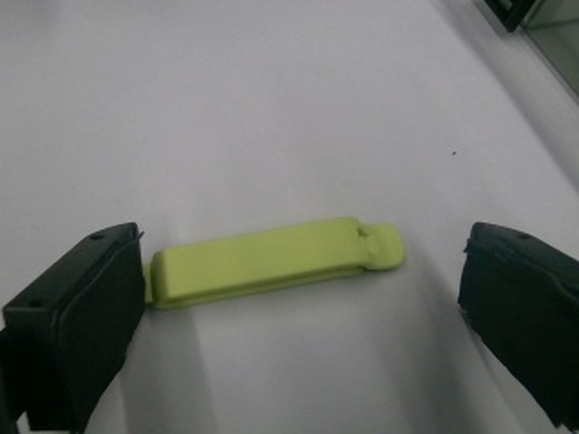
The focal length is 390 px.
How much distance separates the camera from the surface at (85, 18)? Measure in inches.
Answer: That's 5.8 in.
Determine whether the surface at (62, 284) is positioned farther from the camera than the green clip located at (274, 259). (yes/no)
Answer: No.
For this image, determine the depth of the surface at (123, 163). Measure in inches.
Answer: It's roughly 4.7 in from the lens.
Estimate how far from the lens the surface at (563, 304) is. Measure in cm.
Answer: 6.4 cm, roughly.
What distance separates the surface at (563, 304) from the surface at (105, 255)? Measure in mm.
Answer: That's roughly 78 mm.
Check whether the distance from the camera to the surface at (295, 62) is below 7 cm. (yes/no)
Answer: No.
